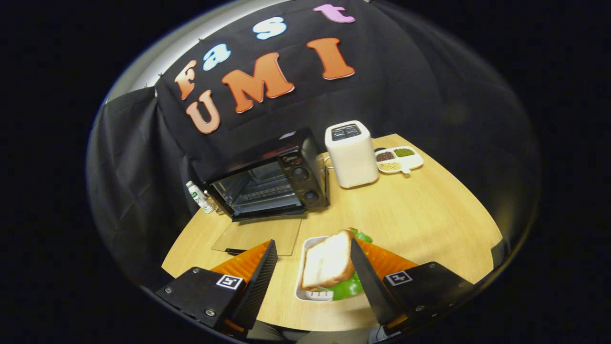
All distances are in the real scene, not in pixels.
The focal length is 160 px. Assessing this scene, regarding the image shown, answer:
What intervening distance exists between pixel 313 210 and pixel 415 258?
0.280m

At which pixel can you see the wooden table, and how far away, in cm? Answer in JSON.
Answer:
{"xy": [420, 224], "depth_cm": 24.3}

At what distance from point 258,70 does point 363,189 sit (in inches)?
31.24

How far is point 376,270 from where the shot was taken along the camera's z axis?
80 millimetres

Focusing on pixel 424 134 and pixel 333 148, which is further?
pixel 424 134

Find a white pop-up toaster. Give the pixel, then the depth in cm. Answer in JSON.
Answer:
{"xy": [352, 153], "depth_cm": 37.0}

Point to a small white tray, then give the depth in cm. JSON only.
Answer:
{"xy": [301, 286], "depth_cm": 19.3}

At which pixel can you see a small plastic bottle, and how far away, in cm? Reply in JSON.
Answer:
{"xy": [199, 195], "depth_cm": 57.9}

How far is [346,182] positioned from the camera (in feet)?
1.356

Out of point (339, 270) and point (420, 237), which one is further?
point (420, 237)

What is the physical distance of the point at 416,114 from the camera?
0.599 meters

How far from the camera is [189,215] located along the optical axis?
3.066 ft

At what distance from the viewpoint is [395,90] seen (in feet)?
1.801

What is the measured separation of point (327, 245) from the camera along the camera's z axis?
0.221m

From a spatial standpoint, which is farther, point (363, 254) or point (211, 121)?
point (211, 121)

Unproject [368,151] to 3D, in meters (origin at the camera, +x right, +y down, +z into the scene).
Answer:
(0.144, -0.077, 0.364)

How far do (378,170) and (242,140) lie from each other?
0.748m

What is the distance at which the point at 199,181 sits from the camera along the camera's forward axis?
3.411 feet

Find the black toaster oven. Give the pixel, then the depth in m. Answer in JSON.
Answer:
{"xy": [272, 179], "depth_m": 0.540}

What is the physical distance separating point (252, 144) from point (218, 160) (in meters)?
0.326

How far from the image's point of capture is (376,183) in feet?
1.322

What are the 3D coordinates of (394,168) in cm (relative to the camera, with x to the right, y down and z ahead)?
(24.2, -3.3, 40.8)
